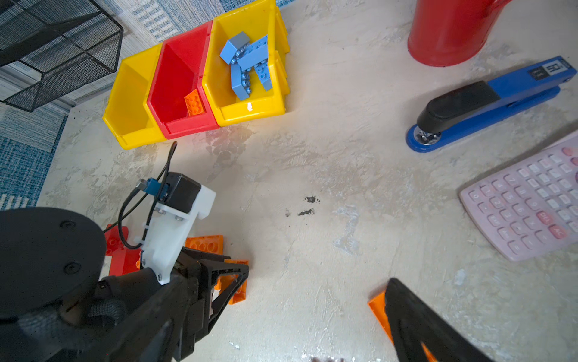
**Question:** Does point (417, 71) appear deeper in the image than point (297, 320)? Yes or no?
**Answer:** Yes.

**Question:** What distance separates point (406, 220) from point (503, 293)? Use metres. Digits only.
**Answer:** 0.098

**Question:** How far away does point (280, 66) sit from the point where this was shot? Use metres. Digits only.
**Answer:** 0.300

